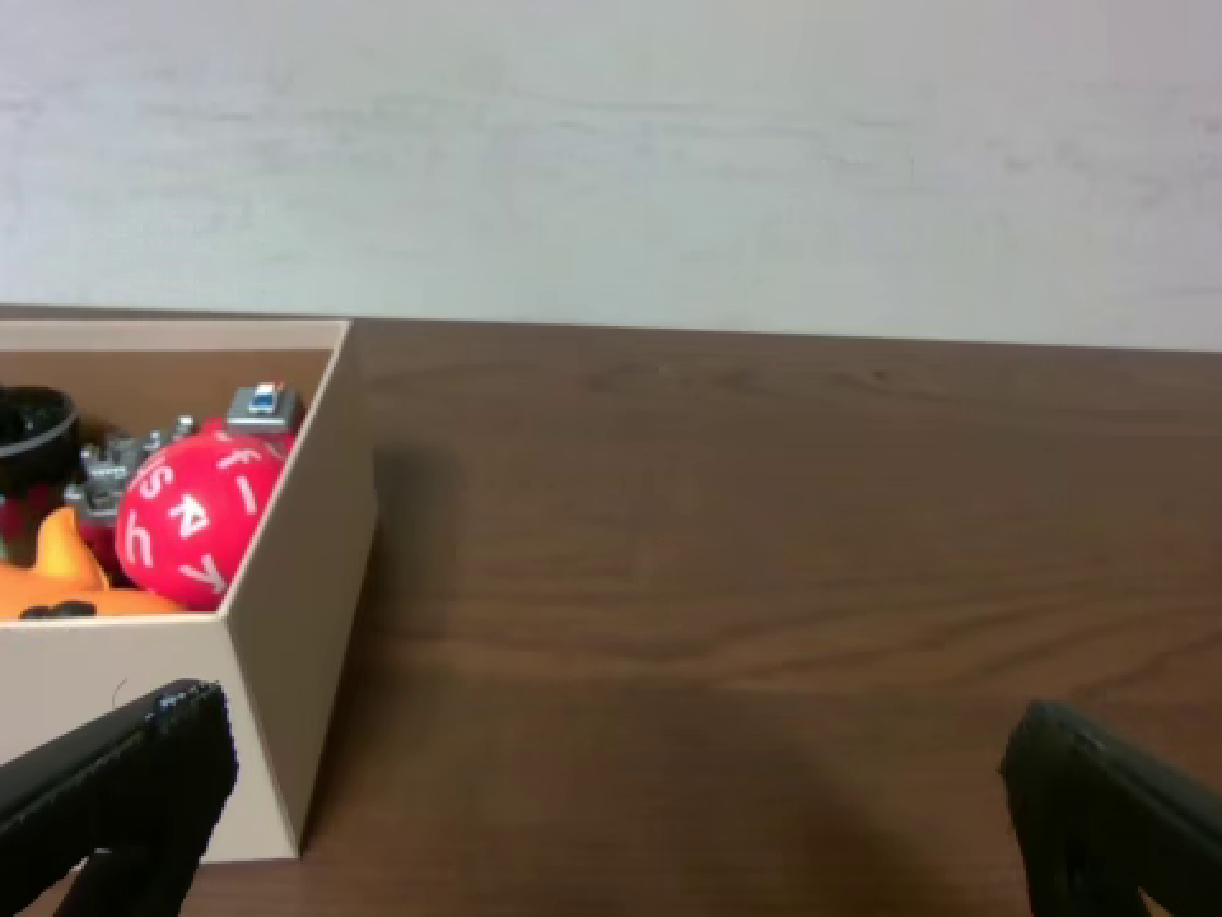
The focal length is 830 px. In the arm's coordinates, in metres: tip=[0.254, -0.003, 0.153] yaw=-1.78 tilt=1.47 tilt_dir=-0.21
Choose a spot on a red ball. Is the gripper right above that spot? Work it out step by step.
Red ball: at (197, 495)
Where the gripper would land: below the image
Error right in the image ≈ -0.140 m
Error up in the image ≈ 0.163 m
Image right, in the arm's axes = (cos(yaw), sin(yaw)) = (cos(-1.78), sin(-1.78)) = (-0.208, -0.978)
Image up, in the arm's axes = (-sin(yaw), cos(yaw)) = (0.978, -0.208)
Move = error right × image right + error up × image up = -0.140 × (-0.208, -0.978) + 0.163 × (0.978, -0.208) = (0.189, 0.103) m
Goal = tip + move = (0.254, -0.003) + (0.189, 0.103) = (0.443, 0.100) m
Length of the move = √(0.189² + 0.103²) = 0.215 m
Lined up (within 0.02 m)? 0.215 ≥ 0.02, so no
